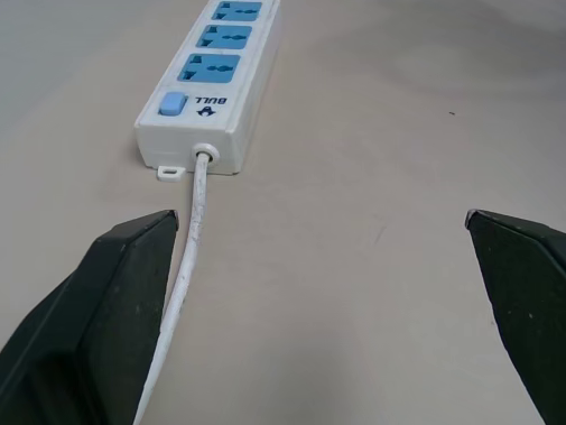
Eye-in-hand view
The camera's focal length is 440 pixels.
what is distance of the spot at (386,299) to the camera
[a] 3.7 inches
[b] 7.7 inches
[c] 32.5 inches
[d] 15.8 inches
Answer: b
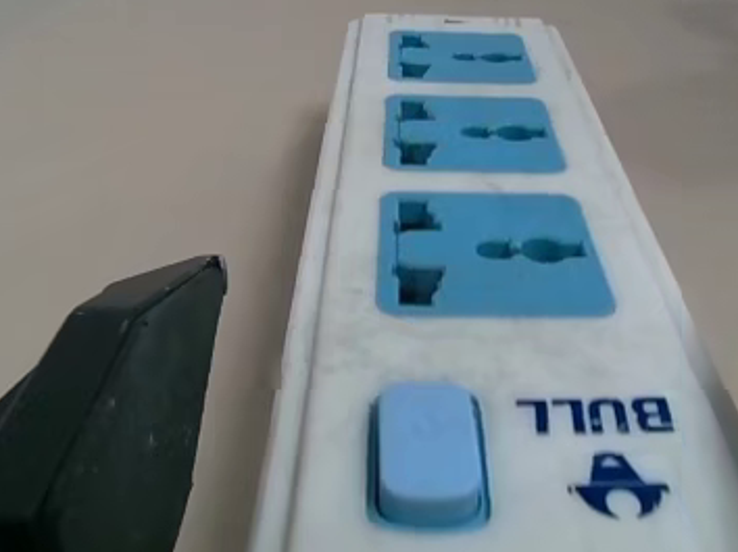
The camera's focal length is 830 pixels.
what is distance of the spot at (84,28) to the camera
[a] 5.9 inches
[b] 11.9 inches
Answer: b
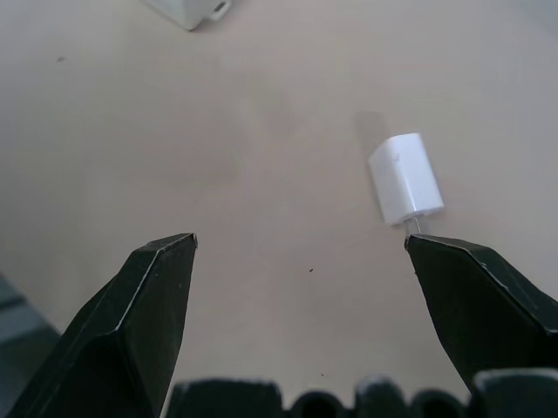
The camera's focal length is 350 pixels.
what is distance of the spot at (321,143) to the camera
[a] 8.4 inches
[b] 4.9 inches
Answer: a
